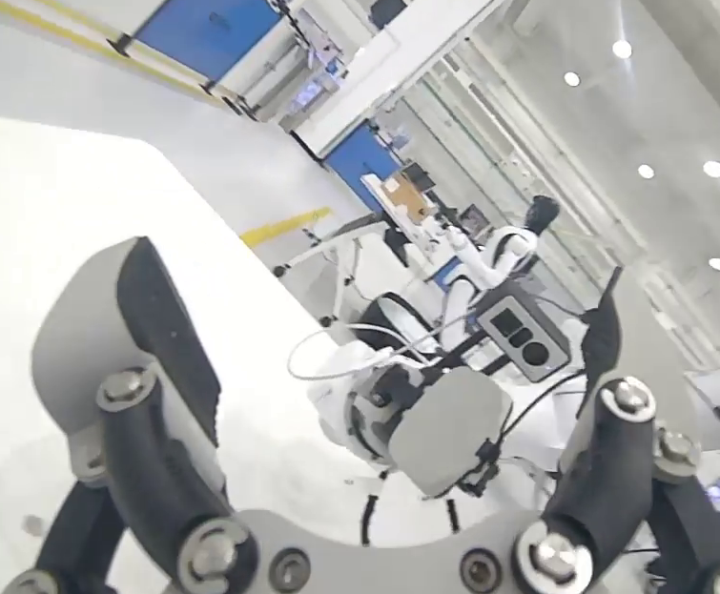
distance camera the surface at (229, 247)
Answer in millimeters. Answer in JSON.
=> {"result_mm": 745}
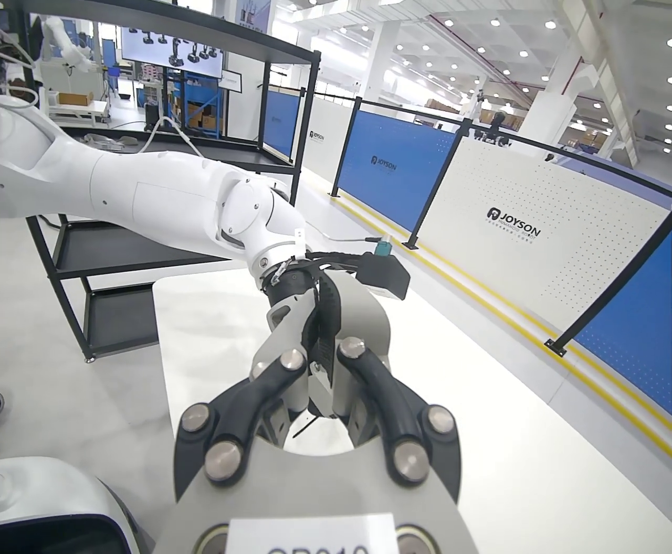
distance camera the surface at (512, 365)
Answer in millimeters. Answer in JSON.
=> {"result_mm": 1474}
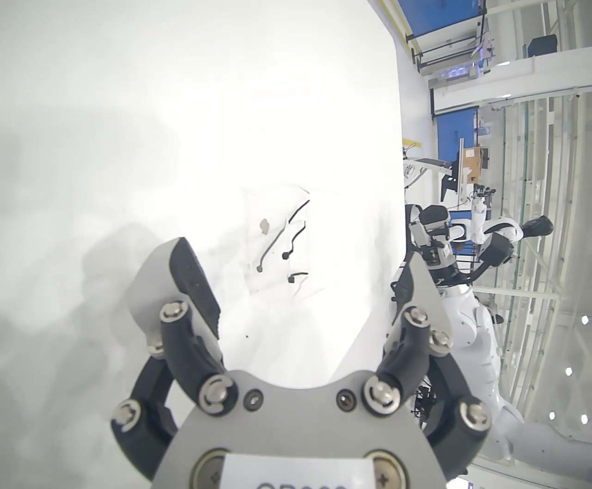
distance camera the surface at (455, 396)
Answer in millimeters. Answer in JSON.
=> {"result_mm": 68}
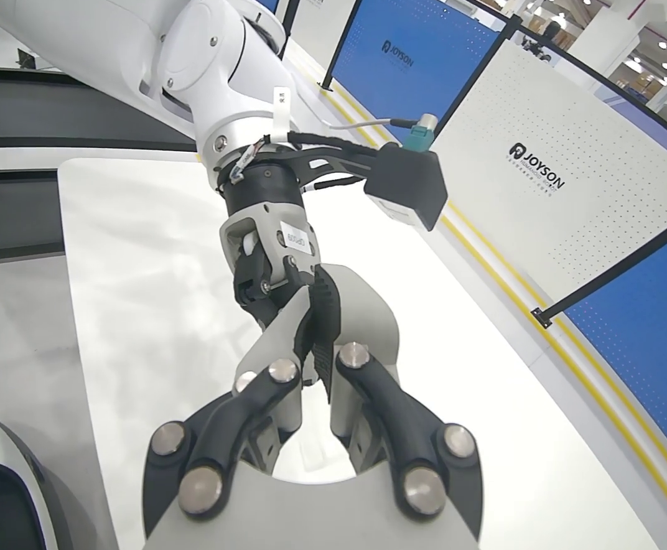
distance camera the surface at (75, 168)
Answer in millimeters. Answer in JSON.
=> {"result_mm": 364}
